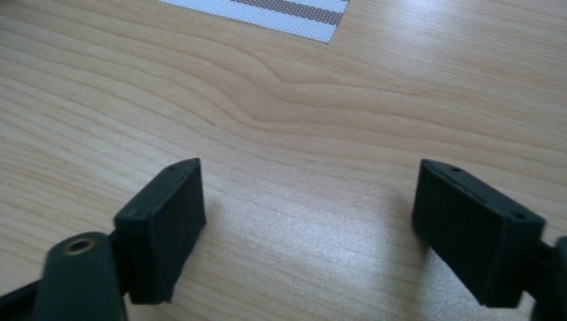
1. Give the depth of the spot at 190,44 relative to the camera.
about 15.1 centimeters
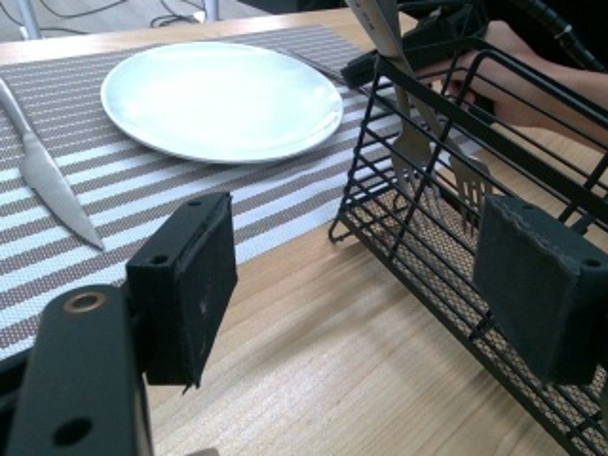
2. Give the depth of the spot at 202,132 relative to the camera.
about 33.5 centimeters
